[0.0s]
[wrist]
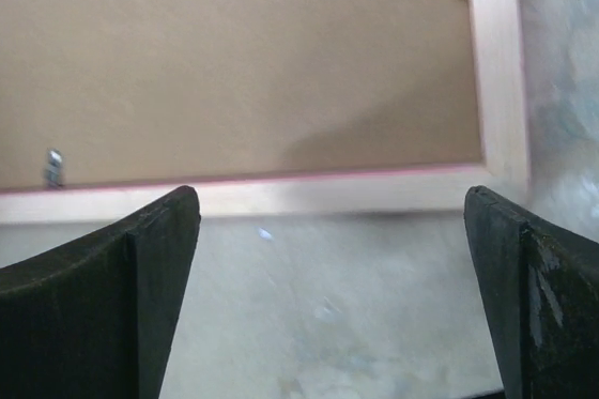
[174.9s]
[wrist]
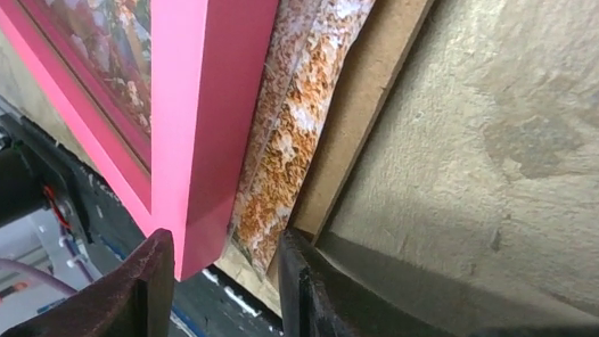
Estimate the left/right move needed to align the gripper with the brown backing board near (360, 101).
Estimate: 2.9 centimeters right.
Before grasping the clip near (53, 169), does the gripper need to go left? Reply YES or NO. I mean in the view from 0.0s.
YES.
